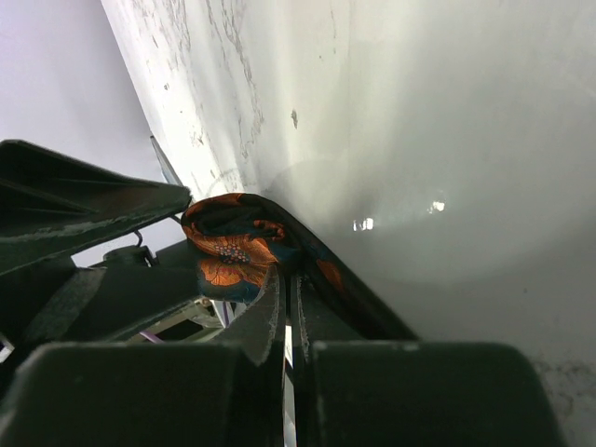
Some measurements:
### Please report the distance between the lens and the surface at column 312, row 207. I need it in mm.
125

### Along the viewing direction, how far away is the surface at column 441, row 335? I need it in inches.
3.4

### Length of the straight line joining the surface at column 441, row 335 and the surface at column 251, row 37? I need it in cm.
10.2

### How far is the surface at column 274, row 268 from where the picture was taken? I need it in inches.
5.4

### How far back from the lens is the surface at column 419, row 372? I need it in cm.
3.3

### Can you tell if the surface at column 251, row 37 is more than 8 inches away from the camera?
nope

